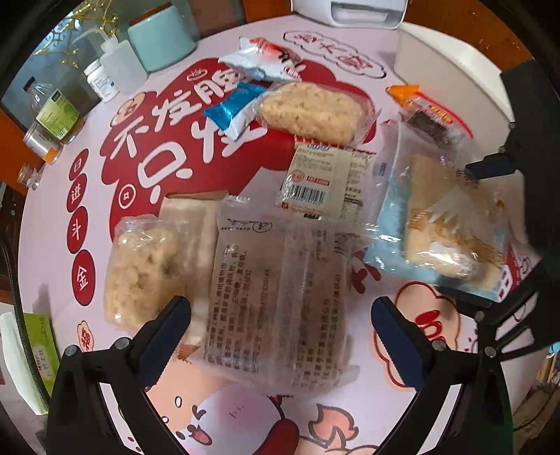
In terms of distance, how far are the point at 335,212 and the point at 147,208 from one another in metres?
0.165

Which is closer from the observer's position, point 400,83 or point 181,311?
point 181,311

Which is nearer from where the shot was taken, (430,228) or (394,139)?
(430,228)

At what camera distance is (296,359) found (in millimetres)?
90

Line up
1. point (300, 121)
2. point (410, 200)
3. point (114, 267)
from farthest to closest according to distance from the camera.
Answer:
point (300, 121) > point (410, 200) > point (114, 267)

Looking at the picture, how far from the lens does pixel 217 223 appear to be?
14.3 cm

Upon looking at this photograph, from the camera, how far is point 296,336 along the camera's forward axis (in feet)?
0.306

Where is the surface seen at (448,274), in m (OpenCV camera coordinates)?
(0.123, 0.027, 0.118)

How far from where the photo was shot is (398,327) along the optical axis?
75 millimetres

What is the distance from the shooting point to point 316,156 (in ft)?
0.512

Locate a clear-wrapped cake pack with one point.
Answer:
[275, 297]

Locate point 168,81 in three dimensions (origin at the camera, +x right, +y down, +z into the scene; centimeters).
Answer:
(-17.6, -25.1, 24.5)

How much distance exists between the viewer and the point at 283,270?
10.6cm

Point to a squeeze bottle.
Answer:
(119, 66)

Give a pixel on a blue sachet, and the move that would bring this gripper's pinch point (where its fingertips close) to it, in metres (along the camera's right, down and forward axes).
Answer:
(235, 109), offset (-0.040, -0.154, 0.041)

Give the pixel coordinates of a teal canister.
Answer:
(161, 35)

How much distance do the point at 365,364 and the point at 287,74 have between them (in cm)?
27.1

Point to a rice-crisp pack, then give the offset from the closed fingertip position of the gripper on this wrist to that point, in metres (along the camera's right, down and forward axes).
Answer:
(139, 270), offset (-0.085, -0.015, -0.019)

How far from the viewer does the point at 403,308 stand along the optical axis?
0.133m

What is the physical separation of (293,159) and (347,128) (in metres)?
0.052

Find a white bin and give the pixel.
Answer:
[451, 74]

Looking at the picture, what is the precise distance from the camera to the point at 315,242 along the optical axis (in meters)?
0.110

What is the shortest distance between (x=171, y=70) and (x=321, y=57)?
255 millimetres
